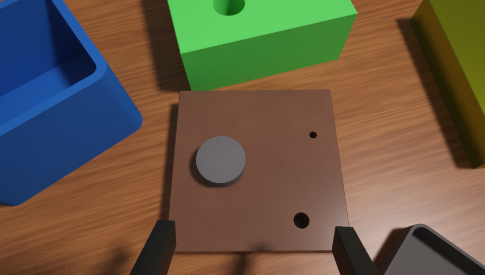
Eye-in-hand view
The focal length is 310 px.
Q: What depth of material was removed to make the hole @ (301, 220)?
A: 1.6 centimetres
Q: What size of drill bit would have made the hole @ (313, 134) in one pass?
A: 0.6 centimetres
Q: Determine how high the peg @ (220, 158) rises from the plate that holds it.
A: 1.2 centimetres
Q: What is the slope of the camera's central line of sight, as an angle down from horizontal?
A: 66 degrees
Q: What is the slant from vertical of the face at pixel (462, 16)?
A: 90 degrees
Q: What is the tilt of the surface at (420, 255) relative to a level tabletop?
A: 0 degrees
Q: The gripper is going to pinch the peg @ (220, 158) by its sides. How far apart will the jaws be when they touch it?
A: 3.3 centimetres
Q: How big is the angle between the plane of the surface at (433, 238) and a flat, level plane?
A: 90 degrees
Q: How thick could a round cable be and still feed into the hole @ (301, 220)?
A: 1.0 centimetres
